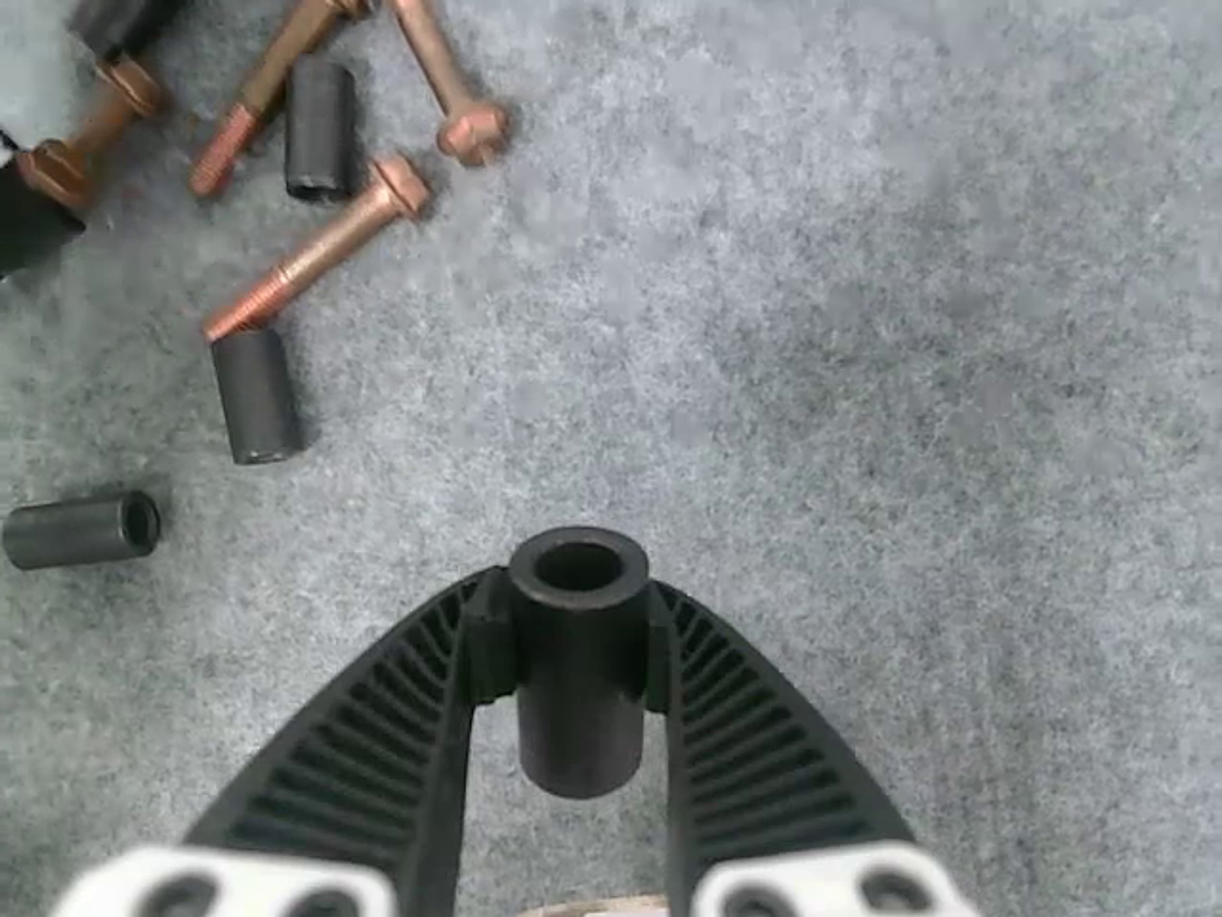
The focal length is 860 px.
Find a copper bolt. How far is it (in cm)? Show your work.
Position in the image: (396, 191)
Opposite edges: (249, 328), (415, 170)
Size in the image = √((415 - 249)² + (328 - 170)²) = 229 px
True size ≈ 6.4 cm
Distance = focal length · true size / size in the image = 860 · 6.4 / 229 = 24.0 cm
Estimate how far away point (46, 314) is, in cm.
24.9
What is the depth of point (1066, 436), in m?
0.232
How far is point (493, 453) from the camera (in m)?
0.241
